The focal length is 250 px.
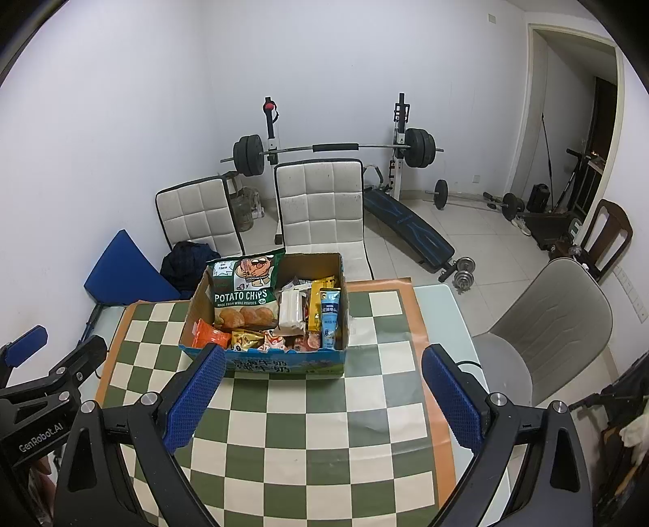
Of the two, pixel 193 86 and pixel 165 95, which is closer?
pixel 165 95

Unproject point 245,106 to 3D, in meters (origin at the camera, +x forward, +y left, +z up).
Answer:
(1.653, 0.636, 1.394)

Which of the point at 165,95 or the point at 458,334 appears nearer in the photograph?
the point at 458,334

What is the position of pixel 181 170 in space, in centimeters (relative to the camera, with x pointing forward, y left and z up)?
(124.8, 85.9, 63.6)

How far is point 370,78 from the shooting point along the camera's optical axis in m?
1.55

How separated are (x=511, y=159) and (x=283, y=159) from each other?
2460 mm

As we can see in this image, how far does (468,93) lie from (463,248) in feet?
4.89

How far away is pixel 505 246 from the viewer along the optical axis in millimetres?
1832

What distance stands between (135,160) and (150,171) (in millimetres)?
136

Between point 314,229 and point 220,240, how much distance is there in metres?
0.49

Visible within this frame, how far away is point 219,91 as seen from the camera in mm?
1515

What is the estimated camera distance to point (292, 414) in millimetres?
439

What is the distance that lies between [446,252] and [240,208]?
1.69 m

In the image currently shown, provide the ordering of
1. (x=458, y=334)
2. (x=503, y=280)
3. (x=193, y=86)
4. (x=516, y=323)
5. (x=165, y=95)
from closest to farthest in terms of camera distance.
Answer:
(x=458, y=334) → (x=516, y=323) → (x=165, y=95) → (x=193, y=86) → (x=503, y=280)

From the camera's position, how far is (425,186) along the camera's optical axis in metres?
2.28

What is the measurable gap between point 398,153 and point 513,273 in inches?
53.02

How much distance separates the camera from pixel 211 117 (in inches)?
61.79

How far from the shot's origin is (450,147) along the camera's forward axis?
1.97m

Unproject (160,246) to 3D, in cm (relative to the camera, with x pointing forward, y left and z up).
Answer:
(108.7, 83.4, 15.1)

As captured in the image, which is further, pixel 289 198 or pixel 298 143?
pixel 298 143

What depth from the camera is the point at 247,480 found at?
0.34 meters

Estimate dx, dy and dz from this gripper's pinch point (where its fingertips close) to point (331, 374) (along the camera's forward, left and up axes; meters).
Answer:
(0.361, -0.016, -0.168)

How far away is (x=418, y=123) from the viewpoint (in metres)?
1.82

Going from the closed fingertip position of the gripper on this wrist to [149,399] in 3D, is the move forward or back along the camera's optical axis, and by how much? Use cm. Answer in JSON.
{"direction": "back", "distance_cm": 6.4}

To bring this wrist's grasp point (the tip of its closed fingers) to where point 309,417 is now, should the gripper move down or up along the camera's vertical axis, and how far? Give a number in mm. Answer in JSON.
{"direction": "down", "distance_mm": 240}

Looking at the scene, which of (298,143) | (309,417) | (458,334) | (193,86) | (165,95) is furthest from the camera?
(298,143)

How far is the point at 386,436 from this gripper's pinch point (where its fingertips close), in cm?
39.7
